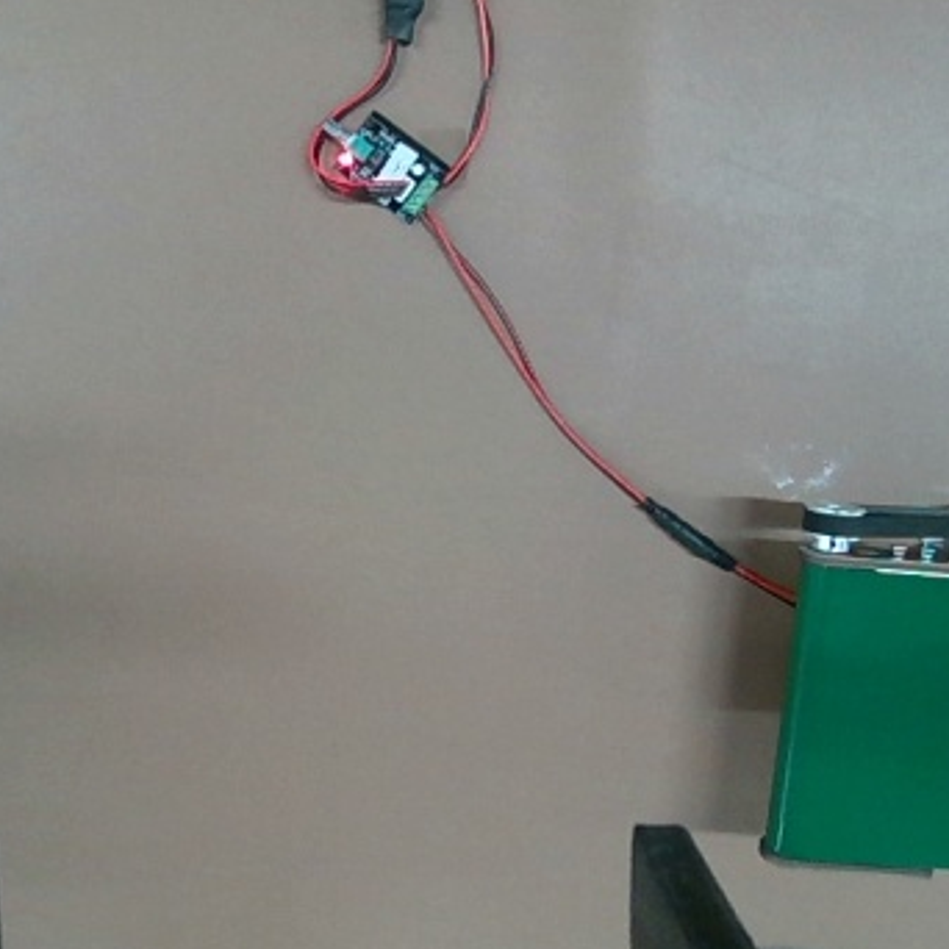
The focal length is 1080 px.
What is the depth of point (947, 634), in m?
0.51
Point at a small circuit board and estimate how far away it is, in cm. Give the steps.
Location: (389, 159)
Endpoints: (348, 136), (431, 196)
Span in pixels = √((431 − 348)² + (196 − 136)²) = 102 px
Real span ≈ 5.1 cm
Distance = focal length × real span / span in pixels = 1080 × 5.1 / 102 = 54.0 cm
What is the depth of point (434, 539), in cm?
57.6
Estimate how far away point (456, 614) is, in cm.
58.2
